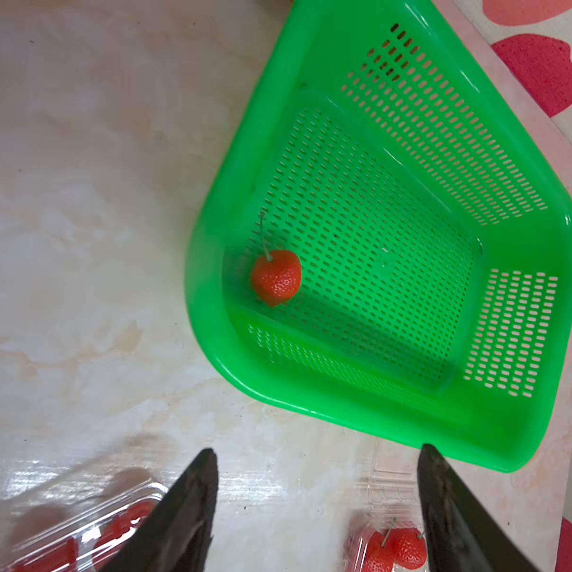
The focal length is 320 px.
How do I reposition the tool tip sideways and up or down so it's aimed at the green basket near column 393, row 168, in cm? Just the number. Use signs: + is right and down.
[8.0, -3.7]
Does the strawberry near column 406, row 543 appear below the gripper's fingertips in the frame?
yes
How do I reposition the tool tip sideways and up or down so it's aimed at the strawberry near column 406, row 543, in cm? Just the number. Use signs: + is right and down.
[9.2, 27.6]
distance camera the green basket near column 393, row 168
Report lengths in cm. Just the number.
32.4
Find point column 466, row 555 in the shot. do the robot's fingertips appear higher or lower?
higher
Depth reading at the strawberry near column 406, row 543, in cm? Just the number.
32.0
